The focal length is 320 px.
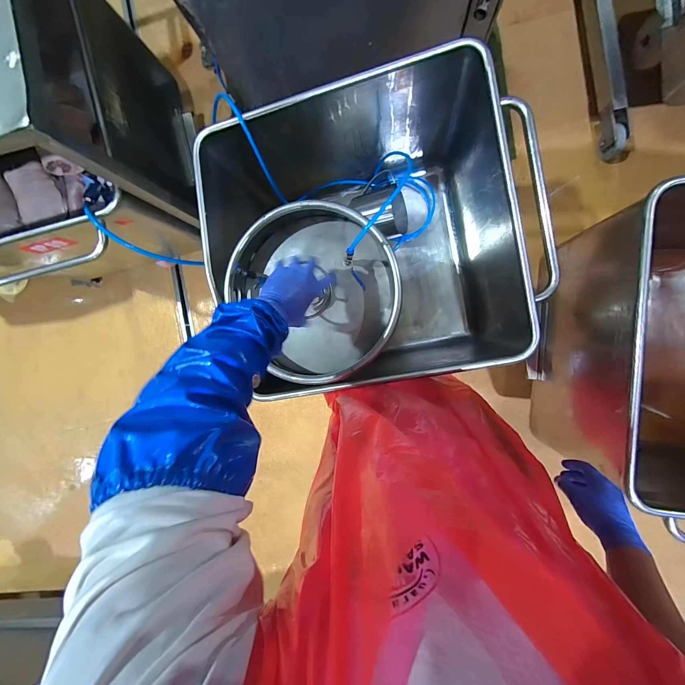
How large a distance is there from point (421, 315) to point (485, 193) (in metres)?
0.477

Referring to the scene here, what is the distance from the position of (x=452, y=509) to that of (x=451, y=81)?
87.3 cm

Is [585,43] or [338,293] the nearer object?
[338,293]

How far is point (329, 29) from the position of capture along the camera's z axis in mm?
847

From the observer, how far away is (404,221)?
108.9cm

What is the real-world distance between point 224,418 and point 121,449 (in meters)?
0.084

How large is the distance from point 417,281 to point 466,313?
0.207 meters

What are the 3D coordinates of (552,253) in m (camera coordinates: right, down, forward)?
(0.442, -0.187, 0.669)

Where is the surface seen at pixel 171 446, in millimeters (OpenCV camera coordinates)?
(-146, 89, 271)

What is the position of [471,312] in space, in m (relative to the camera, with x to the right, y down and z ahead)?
(0.439, -0.103, 1.083)

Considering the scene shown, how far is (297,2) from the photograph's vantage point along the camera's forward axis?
78.1 cm

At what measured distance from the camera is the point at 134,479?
250mm

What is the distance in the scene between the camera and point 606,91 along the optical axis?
1102mm

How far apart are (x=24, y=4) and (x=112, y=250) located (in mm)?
942

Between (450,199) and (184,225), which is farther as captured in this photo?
(450,199)

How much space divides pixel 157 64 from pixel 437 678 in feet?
5.363

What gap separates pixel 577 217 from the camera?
1308 mm

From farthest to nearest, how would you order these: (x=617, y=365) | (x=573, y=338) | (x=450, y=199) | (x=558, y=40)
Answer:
1. (x=558, y=40)
2. (x=450, y=199)
3. (x=573, y=338)
4. (x=617, y=365)

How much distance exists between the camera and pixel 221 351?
0.373 meters

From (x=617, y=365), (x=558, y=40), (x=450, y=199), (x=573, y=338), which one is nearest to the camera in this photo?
(x=617, y=365)

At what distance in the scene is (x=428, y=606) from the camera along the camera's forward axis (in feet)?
0.624

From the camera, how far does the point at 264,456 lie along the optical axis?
1440 mm

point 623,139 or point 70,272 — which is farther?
point 70,272
